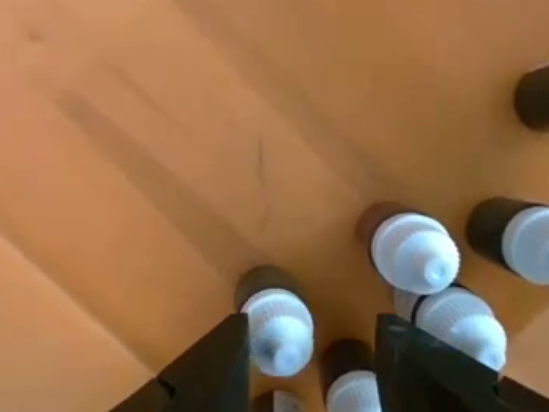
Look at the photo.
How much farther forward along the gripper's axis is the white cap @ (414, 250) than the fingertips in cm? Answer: roughly 0.7 cm
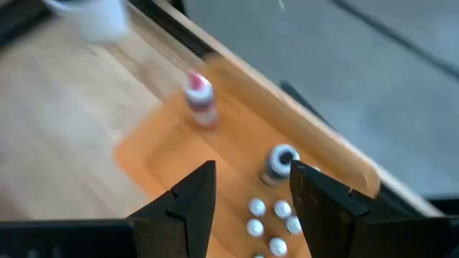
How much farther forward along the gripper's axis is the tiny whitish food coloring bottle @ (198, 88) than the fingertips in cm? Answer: roughly 14.9 cm
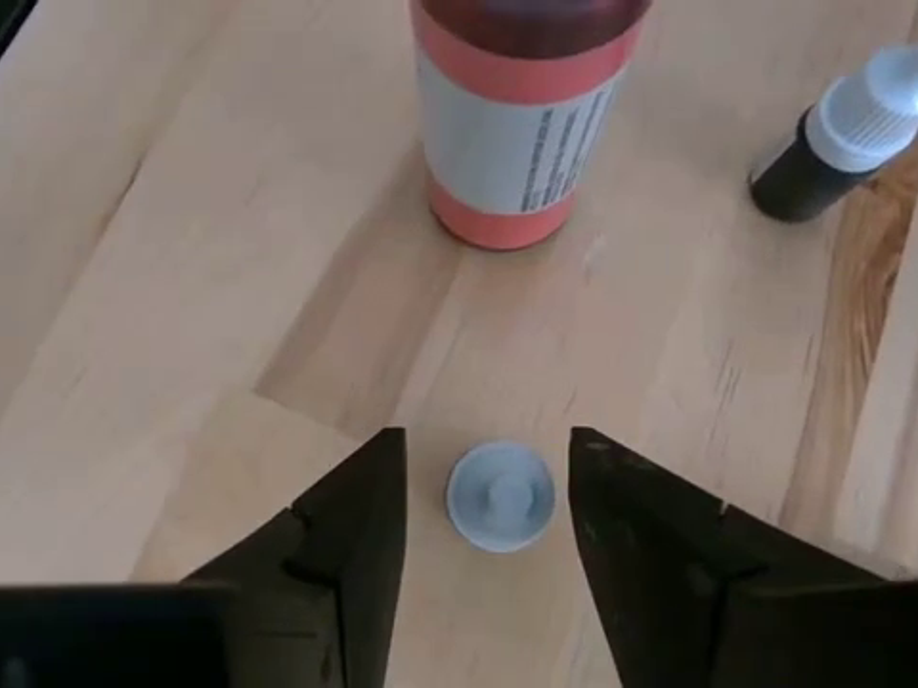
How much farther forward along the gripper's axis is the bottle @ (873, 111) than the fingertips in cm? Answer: roughly 2.0 cm
